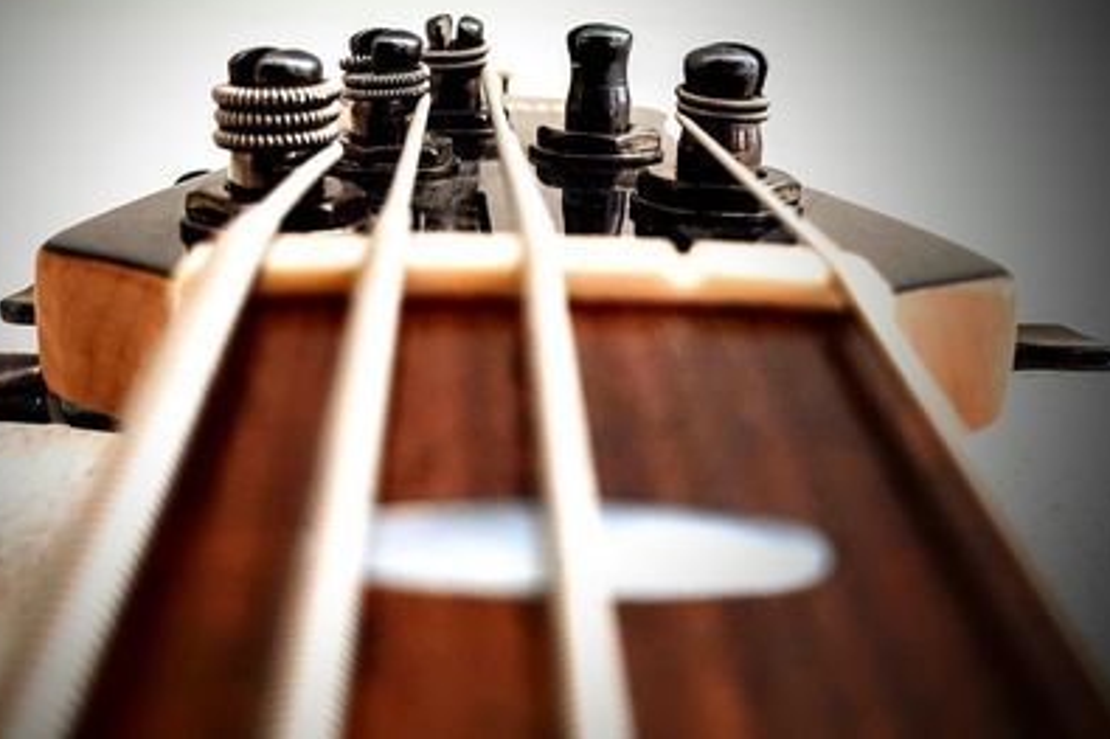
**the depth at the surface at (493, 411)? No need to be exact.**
7 cm

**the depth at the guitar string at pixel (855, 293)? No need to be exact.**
8 cm

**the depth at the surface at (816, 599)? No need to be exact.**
6 cm

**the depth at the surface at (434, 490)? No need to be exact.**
6 cm

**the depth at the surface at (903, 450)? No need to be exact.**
7 cm

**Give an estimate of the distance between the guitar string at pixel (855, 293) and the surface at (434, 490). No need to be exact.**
3 cm

